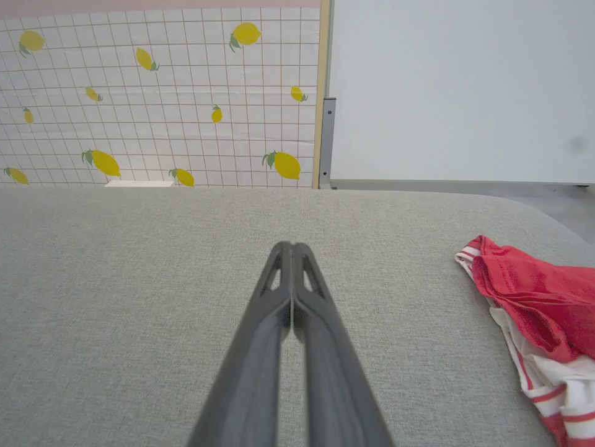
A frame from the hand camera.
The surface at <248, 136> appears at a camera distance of 91.0cm.
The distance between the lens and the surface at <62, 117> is 86.6cm.
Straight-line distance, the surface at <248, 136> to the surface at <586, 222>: 119.8cm.
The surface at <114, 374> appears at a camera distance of 20.3cm.
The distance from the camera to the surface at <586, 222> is 109.4cm.
